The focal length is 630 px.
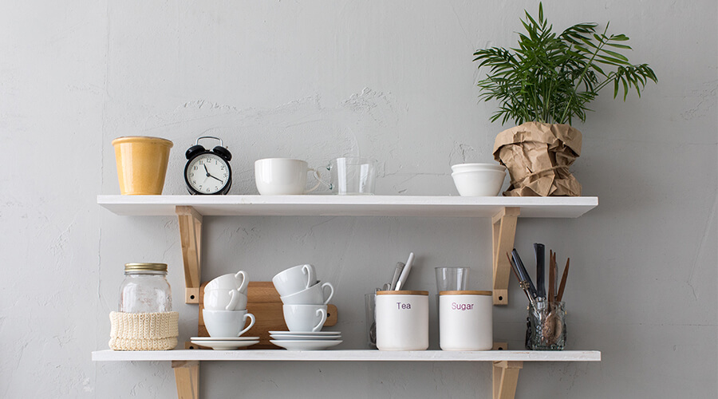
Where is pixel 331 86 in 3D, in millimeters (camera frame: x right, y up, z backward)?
(-63, 256, -1428)

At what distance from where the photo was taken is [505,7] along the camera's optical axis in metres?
1.45

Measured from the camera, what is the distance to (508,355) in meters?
1.17

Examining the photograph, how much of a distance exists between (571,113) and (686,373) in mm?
619

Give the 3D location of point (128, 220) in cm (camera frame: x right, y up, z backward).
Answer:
(-51, -5, -138)

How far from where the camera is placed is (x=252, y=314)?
1.33 metres

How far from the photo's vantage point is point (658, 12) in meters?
1.47

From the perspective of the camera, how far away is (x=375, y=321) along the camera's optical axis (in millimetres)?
1291

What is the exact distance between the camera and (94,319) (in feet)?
4.42

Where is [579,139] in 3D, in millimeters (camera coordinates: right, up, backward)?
(442, 121, -1259)

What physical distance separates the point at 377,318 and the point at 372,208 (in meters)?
0.22

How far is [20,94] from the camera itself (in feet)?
4.59

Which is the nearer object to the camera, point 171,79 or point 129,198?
point 129,198

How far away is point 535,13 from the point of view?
4.77 ft

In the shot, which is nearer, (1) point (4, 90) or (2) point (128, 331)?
(2) point (128, 331)

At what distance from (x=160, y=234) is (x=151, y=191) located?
0.56 ft

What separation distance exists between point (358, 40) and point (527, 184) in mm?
518

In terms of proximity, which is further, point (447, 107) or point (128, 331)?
point (447, 107)

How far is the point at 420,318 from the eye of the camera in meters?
1.20

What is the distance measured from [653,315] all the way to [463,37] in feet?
2.46

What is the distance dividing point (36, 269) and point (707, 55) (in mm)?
1581
